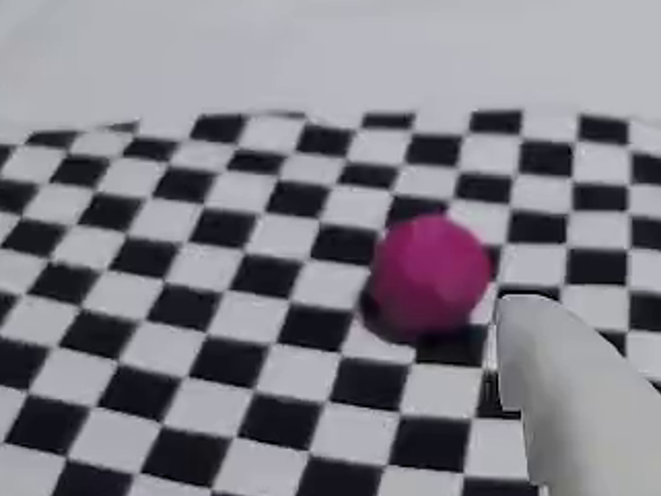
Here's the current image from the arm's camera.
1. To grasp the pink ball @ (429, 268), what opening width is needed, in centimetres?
About 3.1 centimetres.
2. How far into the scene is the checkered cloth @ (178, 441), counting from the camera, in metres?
Somewhere near 0.283 metres.
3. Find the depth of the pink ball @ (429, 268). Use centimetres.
Depth: 30.8 centimetres.
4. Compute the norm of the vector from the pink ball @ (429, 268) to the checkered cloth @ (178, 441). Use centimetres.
I'd say 8.3 centimetres.
